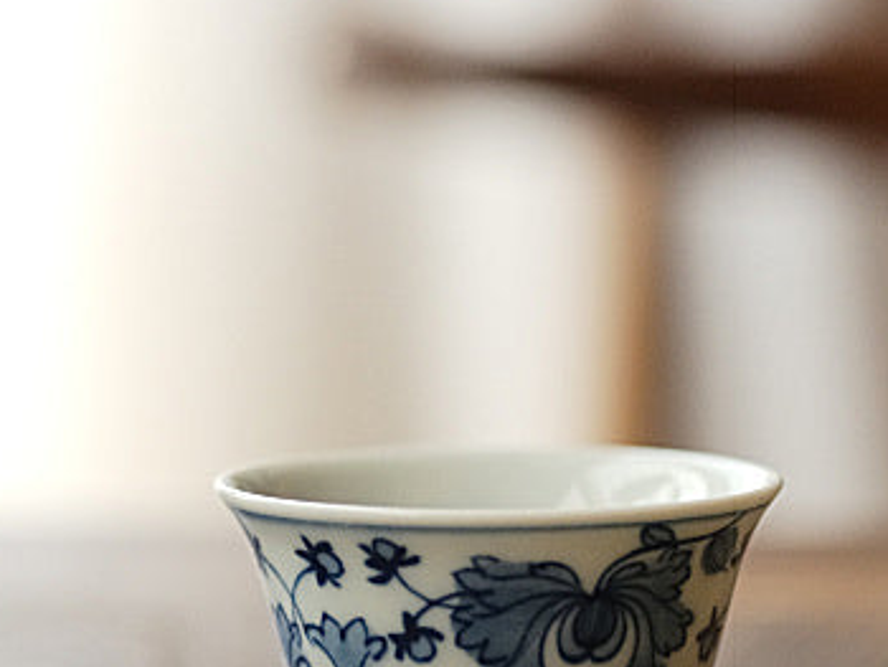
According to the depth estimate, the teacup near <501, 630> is 0.559 meters from the camera.
